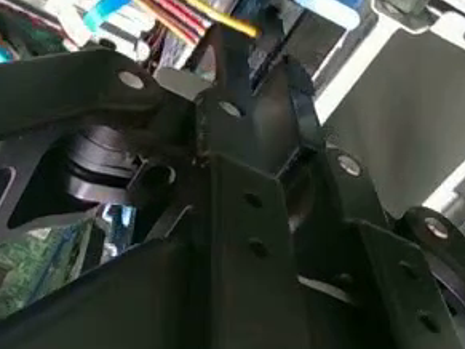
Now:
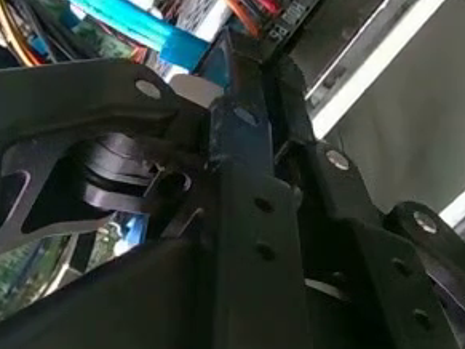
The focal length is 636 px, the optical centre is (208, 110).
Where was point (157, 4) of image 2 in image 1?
[143, 36]
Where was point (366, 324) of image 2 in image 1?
on the gripper
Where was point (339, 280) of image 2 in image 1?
on the gripper
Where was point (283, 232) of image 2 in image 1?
on the gripper
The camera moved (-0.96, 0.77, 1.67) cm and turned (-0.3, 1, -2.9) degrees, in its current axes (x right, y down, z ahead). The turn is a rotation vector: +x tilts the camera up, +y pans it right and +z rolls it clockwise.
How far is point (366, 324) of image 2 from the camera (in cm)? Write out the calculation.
In image 1: it moves with the camera, so can't triangulate
Depth ≈ 8.9 cm
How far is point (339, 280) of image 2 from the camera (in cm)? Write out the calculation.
In image 1: it moves with the camera, so can't triangulate
Depth ≈ 10.2 cm
